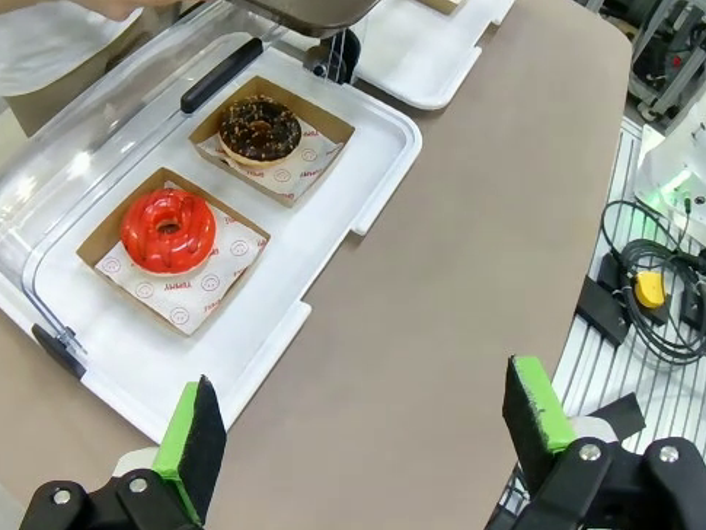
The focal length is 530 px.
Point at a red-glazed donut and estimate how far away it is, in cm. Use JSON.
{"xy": [168, 226], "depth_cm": 49.8}
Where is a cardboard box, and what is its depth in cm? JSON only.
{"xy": [336, 130], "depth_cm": 60.7}
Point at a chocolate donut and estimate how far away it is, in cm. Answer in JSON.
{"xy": [259, 131], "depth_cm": 57.6}
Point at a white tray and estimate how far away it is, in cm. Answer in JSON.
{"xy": [139, 360], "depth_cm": 45.2}
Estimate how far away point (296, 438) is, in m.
0.44
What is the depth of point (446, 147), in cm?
64.8
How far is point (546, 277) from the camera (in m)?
0.57
